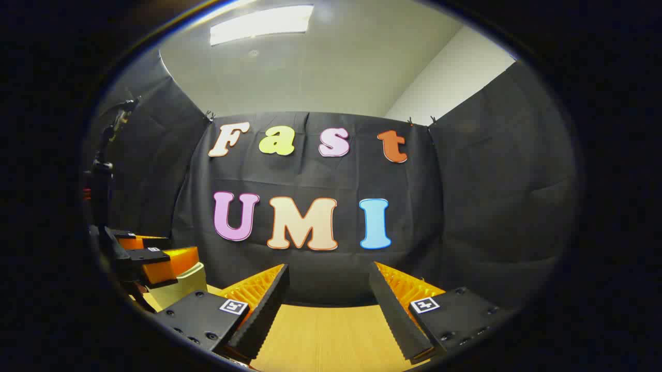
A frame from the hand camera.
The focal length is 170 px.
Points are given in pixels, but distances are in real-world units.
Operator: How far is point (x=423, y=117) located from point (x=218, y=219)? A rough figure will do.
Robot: That's roughly 203 centimetres.
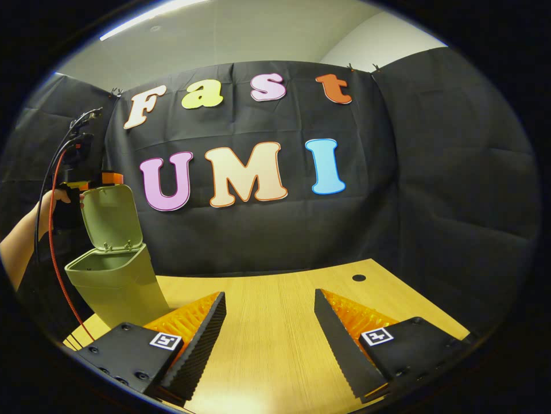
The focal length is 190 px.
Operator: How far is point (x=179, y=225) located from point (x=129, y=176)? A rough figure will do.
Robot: That's roughly 48 centimetres.
